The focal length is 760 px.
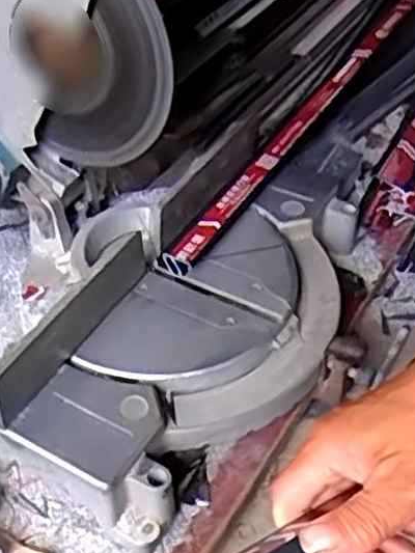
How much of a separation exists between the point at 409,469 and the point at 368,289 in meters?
0.508

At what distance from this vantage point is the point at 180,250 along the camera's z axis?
77.3cm

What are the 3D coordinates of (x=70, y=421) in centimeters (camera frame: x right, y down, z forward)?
(-12.0, 12.6, 64.8)

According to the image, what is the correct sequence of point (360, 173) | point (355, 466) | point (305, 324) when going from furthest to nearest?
1. point (360, 173)
2. point (305, 324)
3. point (355, 466)

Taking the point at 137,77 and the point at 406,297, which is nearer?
the point at 137,77

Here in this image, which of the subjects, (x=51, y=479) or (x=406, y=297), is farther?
(x=406, y=297)

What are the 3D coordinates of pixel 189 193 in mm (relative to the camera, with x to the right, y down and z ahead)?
(-20, -88, 803)

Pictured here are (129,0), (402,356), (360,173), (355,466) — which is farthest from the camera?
(360,173)

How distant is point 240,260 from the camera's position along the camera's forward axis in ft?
2.613

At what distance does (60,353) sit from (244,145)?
347 millimetres

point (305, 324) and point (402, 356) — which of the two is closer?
point (305, 324)

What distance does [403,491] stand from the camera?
390mm

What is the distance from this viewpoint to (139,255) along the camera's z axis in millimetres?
752

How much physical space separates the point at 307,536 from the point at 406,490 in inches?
2.18

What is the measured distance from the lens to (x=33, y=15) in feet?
2.068

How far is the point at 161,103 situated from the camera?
64.7cm

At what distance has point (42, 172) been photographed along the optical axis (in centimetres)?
77.1

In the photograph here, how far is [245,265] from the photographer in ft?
2.599

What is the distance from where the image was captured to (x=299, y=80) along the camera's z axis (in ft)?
3.837

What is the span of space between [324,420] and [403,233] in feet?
1.894

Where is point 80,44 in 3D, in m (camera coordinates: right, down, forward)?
(-0.106, -0.194, 0.625)

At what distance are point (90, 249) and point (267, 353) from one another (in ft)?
0.693

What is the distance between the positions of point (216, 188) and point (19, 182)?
228mm
